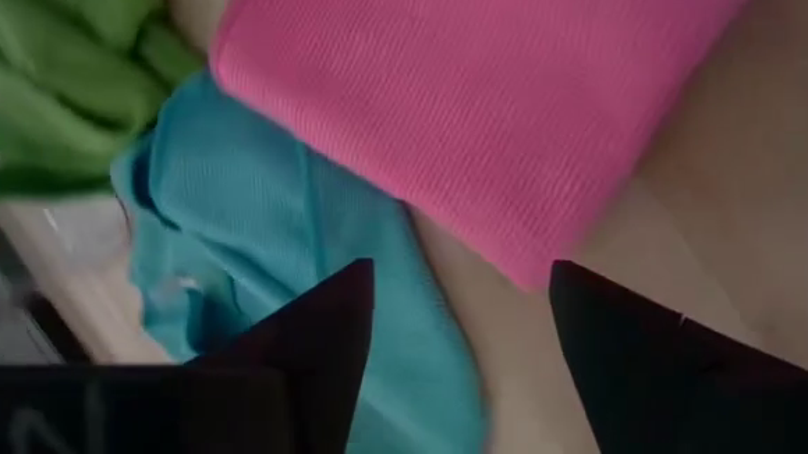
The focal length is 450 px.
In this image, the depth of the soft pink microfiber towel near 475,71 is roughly 128 mm.
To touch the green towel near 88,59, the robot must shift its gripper 165 mm to the left, 50 mm up and 115 mm forward.
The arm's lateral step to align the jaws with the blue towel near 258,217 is 86 mm to the left.
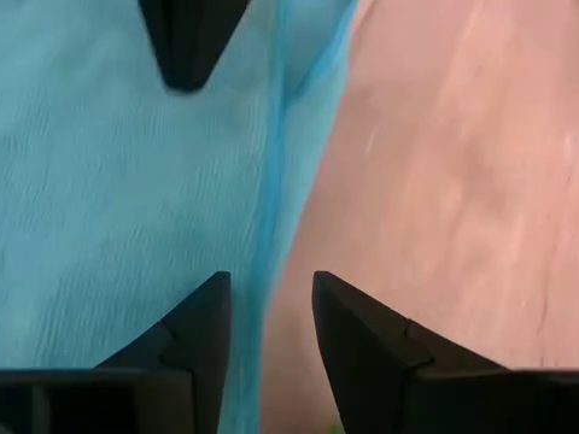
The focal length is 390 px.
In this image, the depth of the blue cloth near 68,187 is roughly 132 mm.
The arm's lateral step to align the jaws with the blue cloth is 70 mm to the left.
